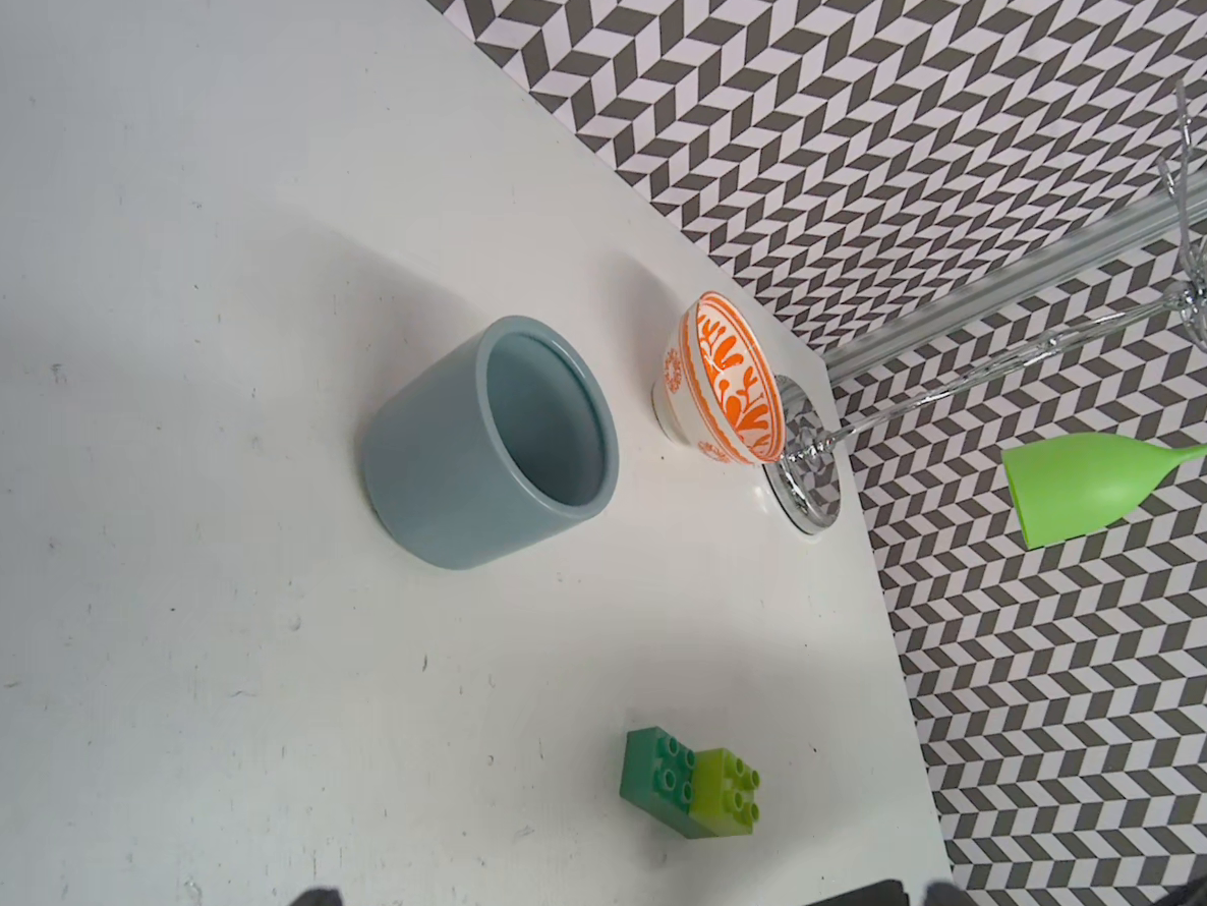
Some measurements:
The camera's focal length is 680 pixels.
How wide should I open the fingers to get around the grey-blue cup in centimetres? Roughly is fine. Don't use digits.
seven centimetres
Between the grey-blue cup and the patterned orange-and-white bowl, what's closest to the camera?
the grey-blue cup
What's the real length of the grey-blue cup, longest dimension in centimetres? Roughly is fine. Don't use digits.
ten centimetres
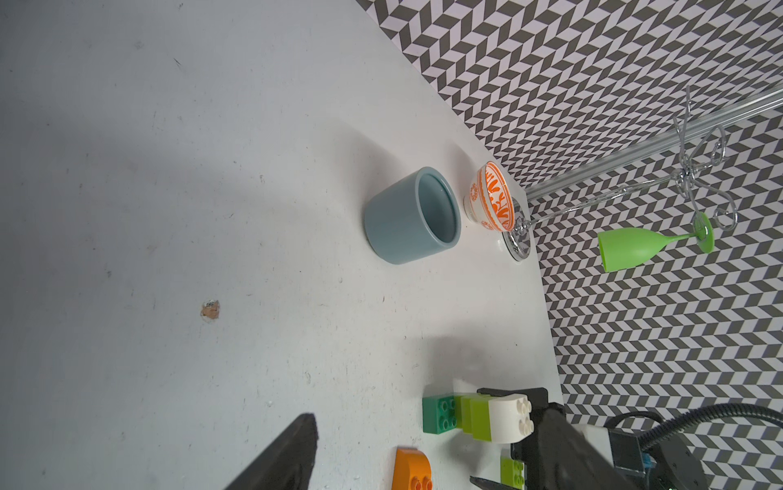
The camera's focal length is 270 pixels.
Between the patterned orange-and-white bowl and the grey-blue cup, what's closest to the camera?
the grey-blue cup
